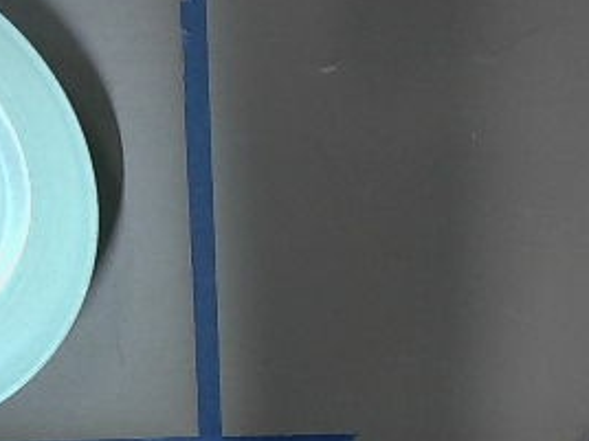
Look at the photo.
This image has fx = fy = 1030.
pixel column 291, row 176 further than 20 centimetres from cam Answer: yes
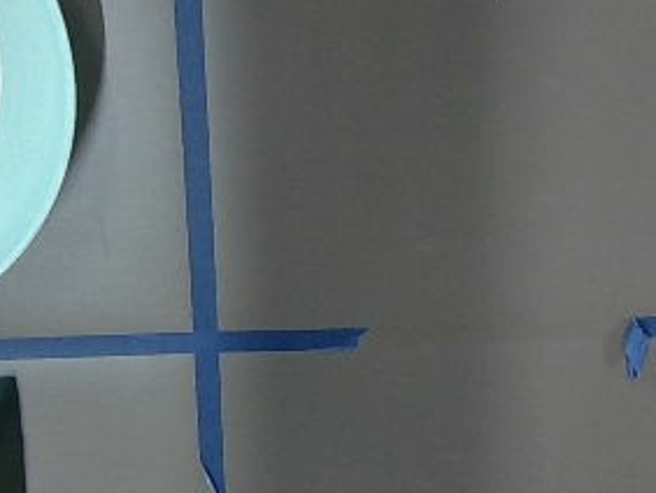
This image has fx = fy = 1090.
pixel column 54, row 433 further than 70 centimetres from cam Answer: no
